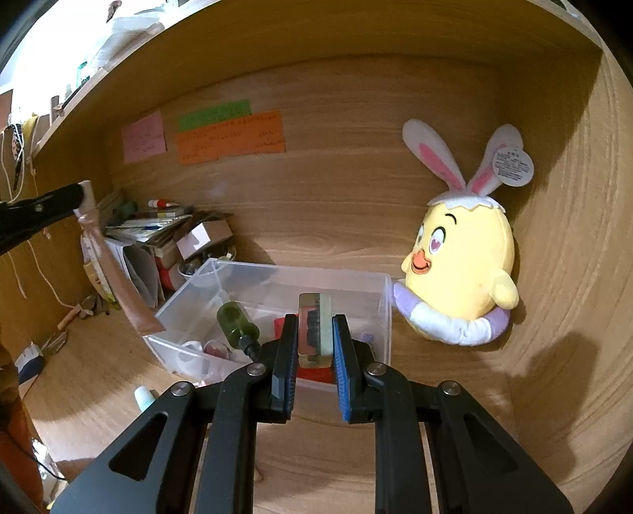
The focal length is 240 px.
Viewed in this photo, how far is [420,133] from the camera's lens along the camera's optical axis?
0.25 metres

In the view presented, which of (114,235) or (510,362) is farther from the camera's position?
(114,235)

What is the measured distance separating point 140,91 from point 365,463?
0.59 meters

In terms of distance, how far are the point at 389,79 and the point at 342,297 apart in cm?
30.2

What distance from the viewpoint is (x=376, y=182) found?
1.065 feet

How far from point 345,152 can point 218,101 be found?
0.22 meters

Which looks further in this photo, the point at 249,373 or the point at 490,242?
the point at 490,242

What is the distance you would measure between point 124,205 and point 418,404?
0.61 metres

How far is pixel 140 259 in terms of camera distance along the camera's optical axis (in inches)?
13.09

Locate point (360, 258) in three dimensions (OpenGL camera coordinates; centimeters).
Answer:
(7.9, 0.7, -39.4)

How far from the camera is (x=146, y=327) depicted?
6.38 inches

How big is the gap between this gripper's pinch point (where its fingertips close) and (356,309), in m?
0.21

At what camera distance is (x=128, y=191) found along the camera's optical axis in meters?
0.43

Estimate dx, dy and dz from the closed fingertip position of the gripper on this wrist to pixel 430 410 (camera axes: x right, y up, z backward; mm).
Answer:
(37, -11, 68)

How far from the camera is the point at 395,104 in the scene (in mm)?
259

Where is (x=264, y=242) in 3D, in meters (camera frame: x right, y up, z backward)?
(-0.082, 0.035, -0.421)

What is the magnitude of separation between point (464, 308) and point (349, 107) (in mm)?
282

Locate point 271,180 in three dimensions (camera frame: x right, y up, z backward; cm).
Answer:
(-6.2, 12.7, -36.0)

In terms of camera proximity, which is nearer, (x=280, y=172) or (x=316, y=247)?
(x=280, y=172)

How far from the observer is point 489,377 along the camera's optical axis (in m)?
0.21

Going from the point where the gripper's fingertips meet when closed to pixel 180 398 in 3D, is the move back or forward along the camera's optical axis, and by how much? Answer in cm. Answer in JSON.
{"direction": "back", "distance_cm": 7.0}

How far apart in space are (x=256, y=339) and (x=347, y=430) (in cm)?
14.9

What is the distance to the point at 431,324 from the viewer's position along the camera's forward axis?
21.0cm

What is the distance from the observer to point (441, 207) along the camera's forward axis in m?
0.23

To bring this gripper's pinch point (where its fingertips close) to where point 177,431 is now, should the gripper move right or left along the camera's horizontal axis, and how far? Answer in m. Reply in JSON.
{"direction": "left", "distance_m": 0.037}

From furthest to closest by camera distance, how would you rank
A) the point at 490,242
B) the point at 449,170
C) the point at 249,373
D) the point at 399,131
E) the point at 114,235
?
the point at 114,235
the point at 399,131
the point at 449,170
the point at 490,242
the point at 249,373

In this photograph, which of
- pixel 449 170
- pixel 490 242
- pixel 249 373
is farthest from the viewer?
pixel 449 170
